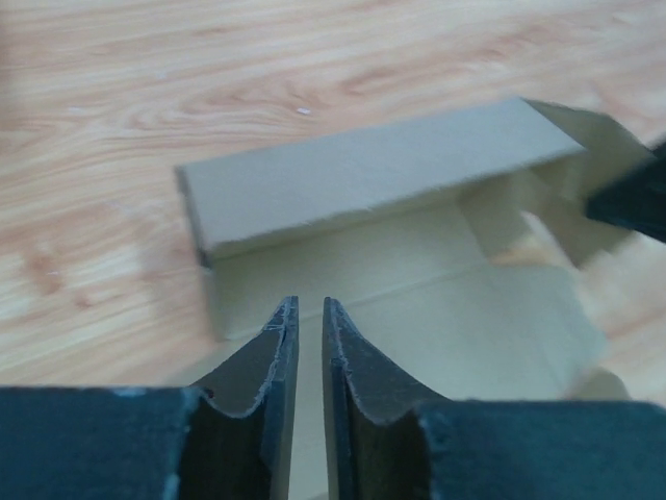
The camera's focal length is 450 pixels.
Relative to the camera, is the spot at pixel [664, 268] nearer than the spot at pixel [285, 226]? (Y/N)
N
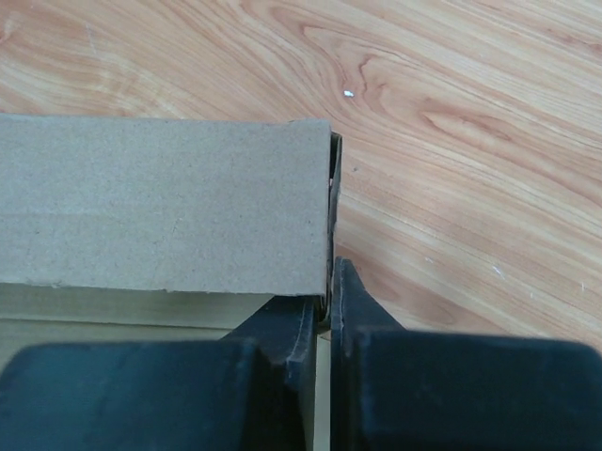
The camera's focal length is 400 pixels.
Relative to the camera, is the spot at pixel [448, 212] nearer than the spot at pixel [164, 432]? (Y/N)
N
